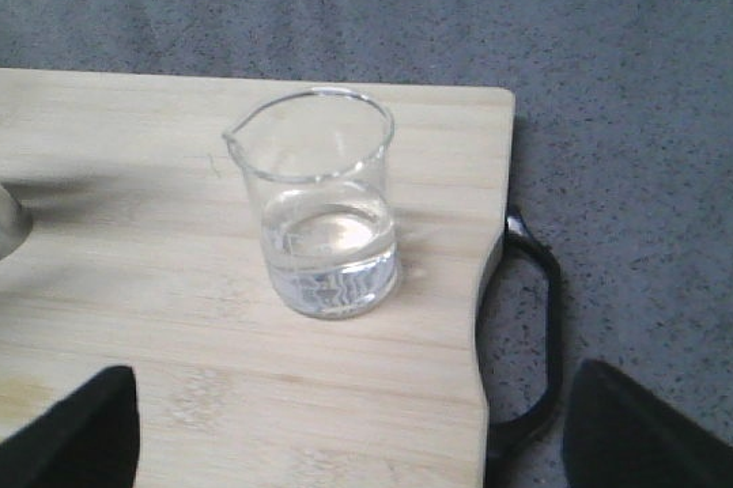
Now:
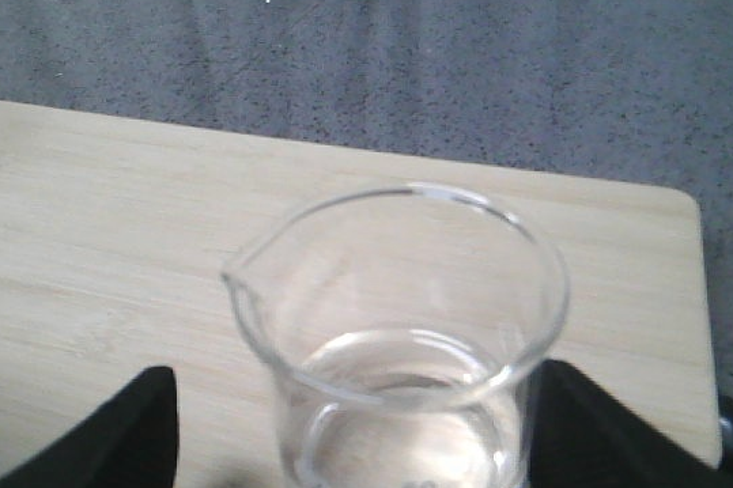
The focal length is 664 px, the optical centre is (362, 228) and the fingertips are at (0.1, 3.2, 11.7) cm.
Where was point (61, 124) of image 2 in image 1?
[55, 81]
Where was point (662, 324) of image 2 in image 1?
[479, 169]
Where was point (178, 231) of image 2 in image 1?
[163, 147]
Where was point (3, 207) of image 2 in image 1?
[30, 143]
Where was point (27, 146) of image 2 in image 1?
[33, 99]
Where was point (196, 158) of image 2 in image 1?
[166, 97]
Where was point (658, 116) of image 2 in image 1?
[508, 39]
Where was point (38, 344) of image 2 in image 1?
[86, 222]
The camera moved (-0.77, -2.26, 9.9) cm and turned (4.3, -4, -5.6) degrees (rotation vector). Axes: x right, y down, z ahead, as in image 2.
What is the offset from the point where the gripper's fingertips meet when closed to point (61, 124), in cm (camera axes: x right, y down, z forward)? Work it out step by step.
In image 1: (55, 81)
Lens distortion: small
With the camera's turn undone = (55, 81) rotated by (-4.3, 4, 5.6) degrees = (126, 110)
Parallax in x = 126 - 61 = 65 px
Pixels from centre = 126 - 362 = -236 px
Depth = (focal length * move right - pixels from centre * move ahead) / parallax = (664 * (-0.77) - (-236) * 9.9) / 65 = (-511.28 - (-2336.4)) / 65 = 1825.12 / 65 = 28.1 cm
Right of the camera: about -12.6 cm
Down from the camera: about -4.4 cm
Offset = (right, down, depth) - fingertips = (-12.6, -4.4, 28.1) - (0.1, 3.2, 11.7) = (-12.7, -7.6, 16.4) cm
Between the fingers? no
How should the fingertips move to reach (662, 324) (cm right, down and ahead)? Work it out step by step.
In image 1: (479, 169)
Lens distortion: small
With the camera's turn undone = (479, 169) rotated by (-4.3, 4, 5.6) degrees = (530, 233)
Parallax in x = 530 - 662 = -132 px
Pixels from centre = 530 - 362 = 168 px
Depth = (focal length * move right - pixels from centre * move ahead) / parallax = (664 * (-0.77) - 168 * 9.9) / (-132) = (-511.28 - 1663.2) / (-132) = -2174.48 / (-132) = 16.5 cm
Right of the camera = (x - centre x) * depth / focal length = (662 - 362) * 16.5 / 664 = 7.5 cm
Down from the camera = (y - centre y) * depth / focal length = (324 - 228) * 16.5 / 664 = 2.4 cm
Offset = (right, down, depth) - fingertips = (7.5, 2.4, 16.5) - (0.1, 3.2, 11.7) = (7.4, -0.8, 4.8) cm
Between the fingers? no
